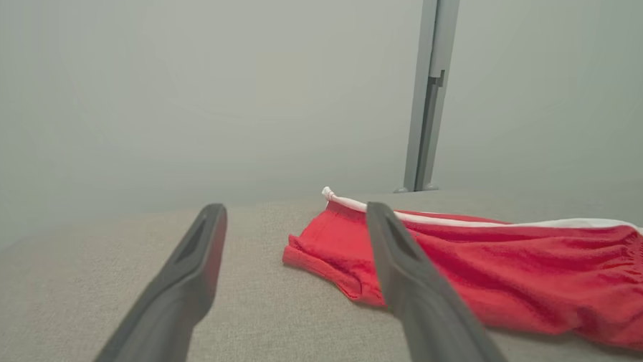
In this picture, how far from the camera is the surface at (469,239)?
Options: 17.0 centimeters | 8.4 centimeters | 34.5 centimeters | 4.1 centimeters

34.5 centimeters

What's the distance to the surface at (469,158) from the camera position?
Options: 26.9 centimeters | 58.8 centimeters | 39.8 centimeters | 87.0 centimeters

87.0 centimeters

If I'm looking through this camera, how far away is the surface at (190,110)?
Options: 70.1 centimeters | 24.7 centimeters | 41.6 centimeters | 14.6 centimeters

70.1 centimeters

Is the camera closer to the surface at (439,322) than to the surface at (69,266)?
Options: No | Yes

Yes

